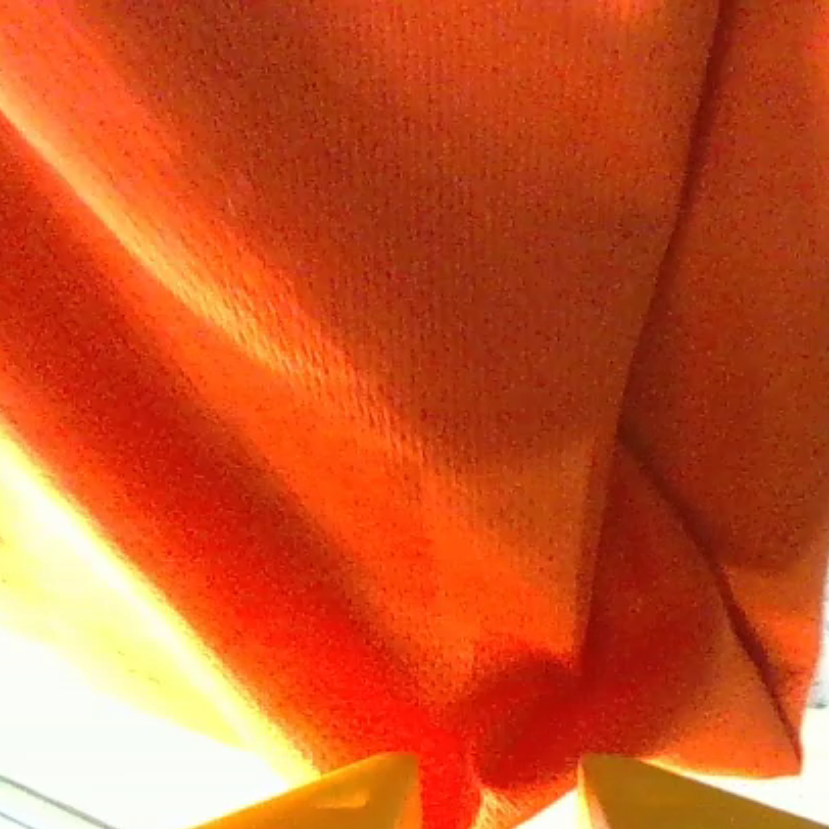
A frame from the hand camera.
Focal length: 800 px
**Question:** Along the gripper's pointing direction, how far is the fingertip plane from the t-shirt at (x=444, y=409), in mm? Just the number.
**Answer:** 18

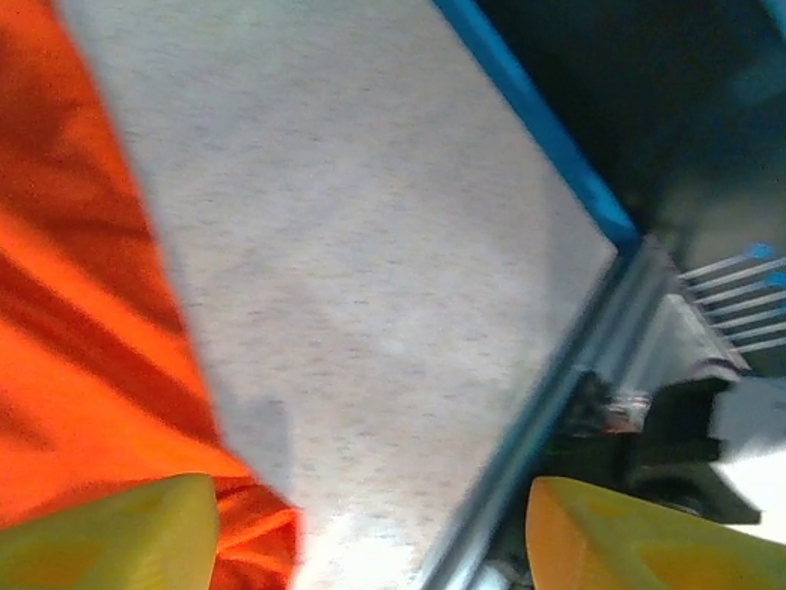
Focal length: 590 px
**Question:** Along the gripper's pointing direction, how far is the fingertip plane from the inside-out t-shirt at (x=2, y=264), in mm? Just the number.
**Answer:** 184

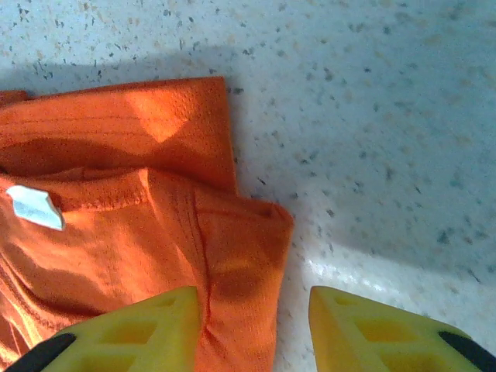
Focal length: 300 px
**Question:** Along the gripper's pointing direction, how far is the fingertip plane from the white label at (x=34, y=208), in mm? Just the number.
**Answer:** 39

